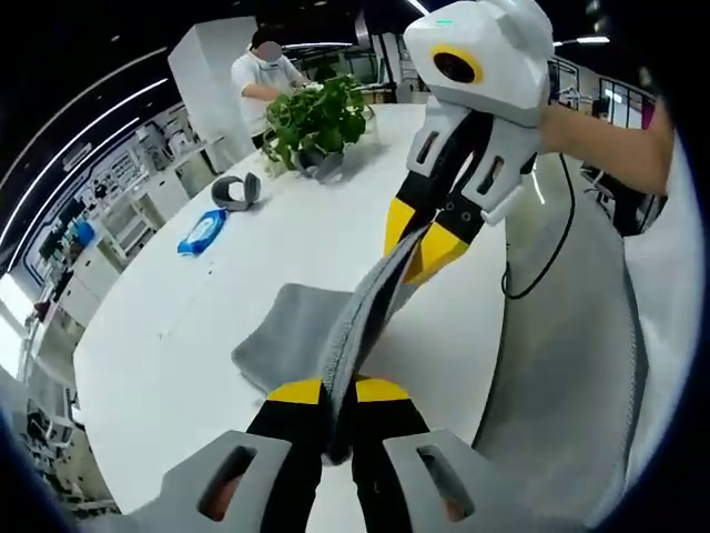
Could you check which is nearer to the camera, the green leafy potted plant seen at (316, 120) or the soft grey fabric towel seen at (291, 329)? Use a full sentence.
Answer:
In the depth comparison of the green leafy potted plant seen at (316, 120) and the soft grey fabric towel seen at (291, 329), the closer one is the soft grey fabric towel.
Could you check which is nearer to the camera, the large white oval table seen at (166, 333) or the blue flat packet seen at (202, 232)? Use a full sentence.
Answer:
In the depth comparison of the large white oval table seen at (166, 333) and the blue flat packet seen at (202, 232), the closer one is the large white oval table.
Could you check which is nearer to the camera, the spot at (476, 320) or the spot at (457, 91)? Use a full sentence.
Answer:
In the depth comparison of the spot at (476, 320) and the spot at (457, 91), the closer one is the spot at (457, 91).
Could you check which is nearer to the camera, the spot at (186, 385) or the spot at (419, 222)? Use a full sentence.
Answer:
In the depth comparison of the spot at (186, 385) and the spot at (419, 222), the closer one is the spot at (419, 222).
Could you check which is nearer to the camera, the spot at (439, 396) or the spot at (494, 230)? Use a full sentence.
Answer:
In the depth comparison of the spot at (439, 396) and the spot at (494, 230), the closer one is the spot at (439, 396).
